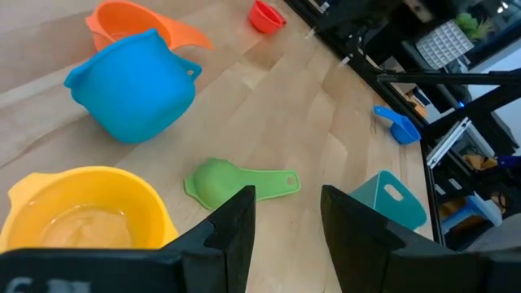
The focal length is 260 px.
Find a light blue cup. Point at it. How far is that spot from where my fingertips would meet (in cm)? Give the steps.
Where the fingertips would meet: at (287, 195), depth ≈ 11.0 cm
Light blue cup: at (133, 88), depth ≈ 19.3 cm
Ahead = object depth − fingertip depth = 19.3 − 11.0 = 8.3 cm
Right of the fingertips ≈ -10.6 cm
Down from the fingertips ≈ -6.4 cm
Total distance = √(ahead² + right² + down²) = √(8.3² + (-10.6)² + (-6.4)²) = 14.9 cm
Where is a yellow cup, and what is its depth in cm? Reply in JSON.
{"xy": [103, 188], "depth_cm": 18.0}
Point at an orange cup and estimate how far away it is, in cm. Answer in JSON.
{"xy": [120, 19], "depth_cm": 27.1}
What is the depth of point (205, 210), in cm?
25.6
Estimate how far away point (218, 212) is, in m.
0.079
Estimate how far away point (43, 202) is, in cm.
15.3
